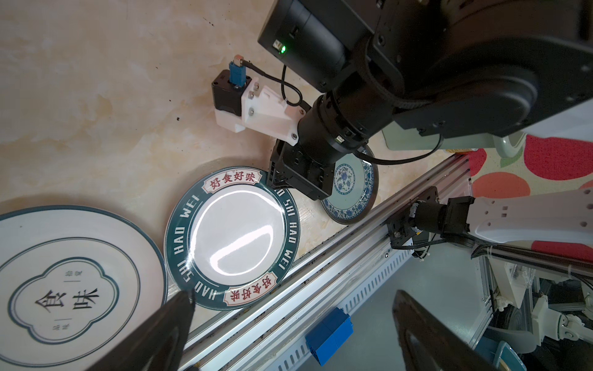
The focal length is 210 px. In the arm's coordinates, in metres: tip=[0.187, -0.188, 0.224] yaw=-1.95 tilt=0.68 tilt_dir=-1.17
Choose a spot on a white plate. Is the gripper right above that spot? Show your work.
White plate: at (83, 279)
Going straight down, the gripper lands at: (214, 221)
Offset right in the picture ≈ -0.129 m
Offset up in the picture ≈ -0.045 m
Picture right, in the arm's axes = (cos(yaw), sin(yaw)) = (cos(-1.95), sin(-1.95)) = (-0.370, -0.929)
Picture up, in the arm's axes = (-sin(yaw), cos(yaw)) = (0.929, -0.370)
Move = offset right × picture right + offset up × picture up = -0.129 × (-0.370, -0.929) + (-0.045) × (0.929, -0.370) = (0.006, 0.136) m
Target = tip + move = (0.187, -0.188) + (0.006, 0.136) = (0.193, -0.052) m
Distance to move = √(0.006² + 0.136²) = 0.136 m
Lined up (within 0.02 m)? 0.136 ≥ 0.02, so no
